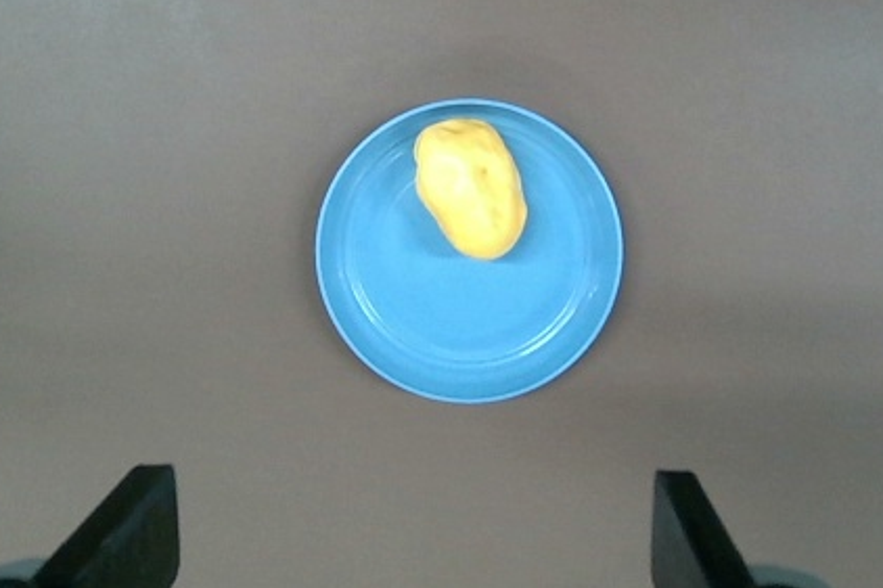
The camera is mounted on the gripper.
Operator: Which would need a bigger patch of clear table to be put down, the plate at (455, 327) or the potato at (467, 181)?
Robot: The plate.
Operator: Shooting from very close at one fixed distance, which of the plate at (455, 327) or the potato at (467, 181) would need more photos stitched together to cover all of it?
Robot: The plate.
